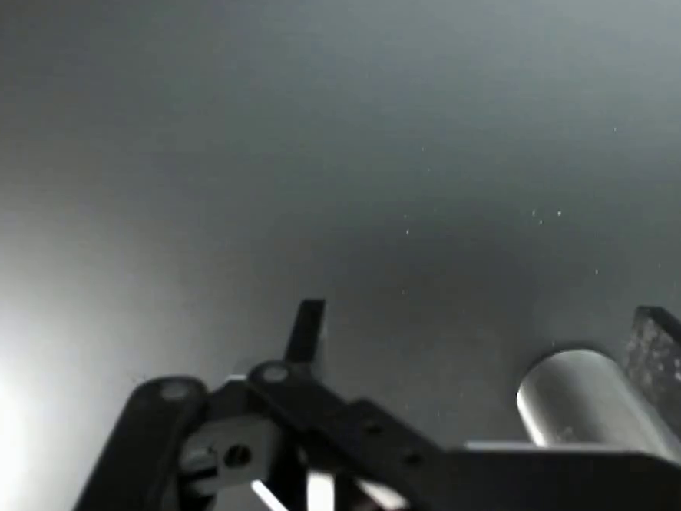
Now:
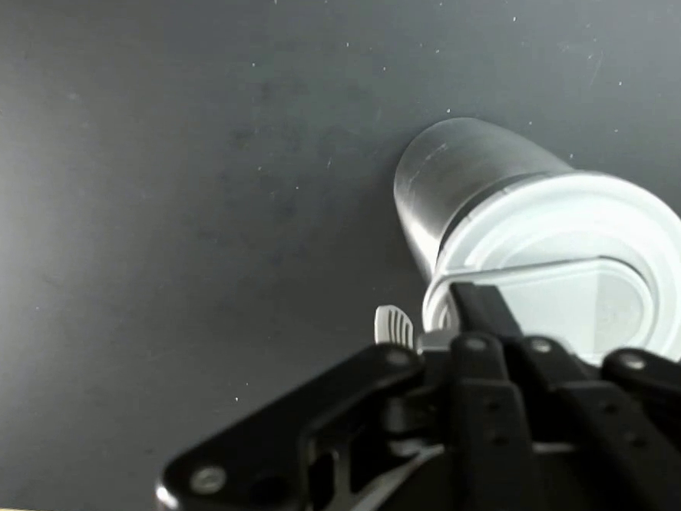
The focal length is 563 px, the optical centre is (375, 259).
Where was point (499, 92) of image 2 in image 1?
[593, 323]
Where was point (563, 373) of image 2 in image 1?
on the gripper
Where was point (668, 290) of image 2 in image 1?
out of view
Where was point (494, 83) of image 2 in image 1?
[587, 317]
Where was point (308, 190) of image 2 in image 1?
[448, 416]
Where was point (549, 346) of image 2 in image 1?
on the gripper
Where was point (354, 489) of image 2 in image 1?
on the gripper
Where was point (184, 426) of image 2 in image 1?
out of view
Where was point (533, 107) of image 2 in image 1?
[624, 329]
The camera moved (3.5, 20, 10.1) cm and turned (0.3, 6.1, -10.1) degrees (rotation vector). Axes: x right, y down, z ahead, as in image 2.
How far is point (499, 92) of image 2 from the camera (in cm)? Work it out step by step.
In image 1: (593, 323)
Lens distortion: small
Corrected for the turn = (593, 323) rotated by (-0.3, -6.1, 10.1) degrees = (513, 355)
Shift in y = 355 - 92 = 263 px
Pixels from centre = 355 - 259 = 96 px
Depth = (focal length × move down - pixels from centre × move ahead) / shift = (563 × 20 - 96 × 10.1) / 263 = (11260 - 969.6) / 263 = 10290.4 / 263 = 39.1 cm
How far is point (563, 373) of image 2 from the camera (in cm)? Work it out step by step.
In image 1: it moves with the camera, so can't triangulate
Depth ≈ 11.7 cm
